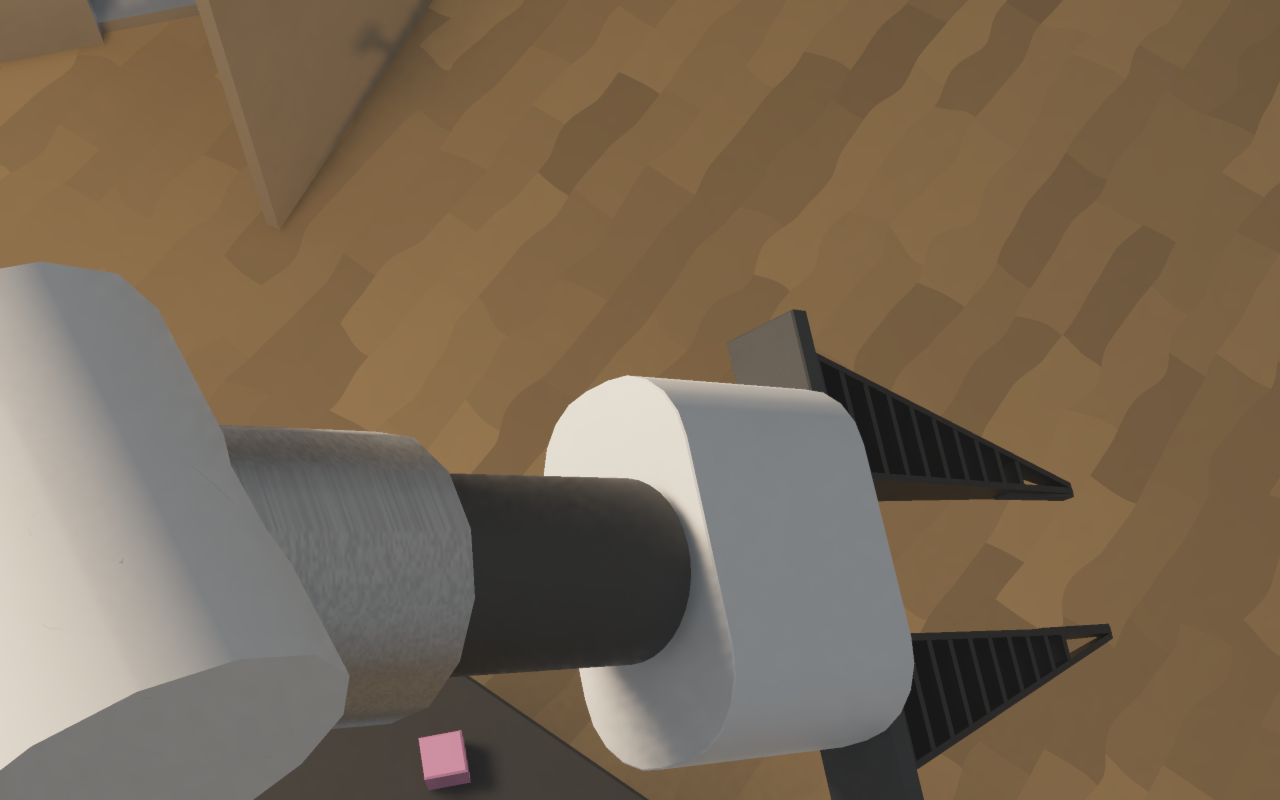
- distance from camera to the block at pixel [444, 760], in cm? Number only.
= 84.8
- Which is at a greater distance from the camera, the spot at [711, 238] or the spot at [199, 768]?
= spot at [711, 238]
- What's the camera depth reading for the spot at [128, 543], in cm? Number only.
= 29.5
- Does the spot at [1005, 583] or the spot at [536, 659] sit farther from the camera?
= spot at [1005, 583]
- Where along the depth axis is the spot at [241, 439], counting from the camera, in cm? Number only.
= 34.0
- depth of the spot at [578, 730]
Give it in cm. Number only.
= 161.7
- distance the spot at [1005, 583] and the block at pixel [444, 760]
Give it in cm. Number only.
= 92.4
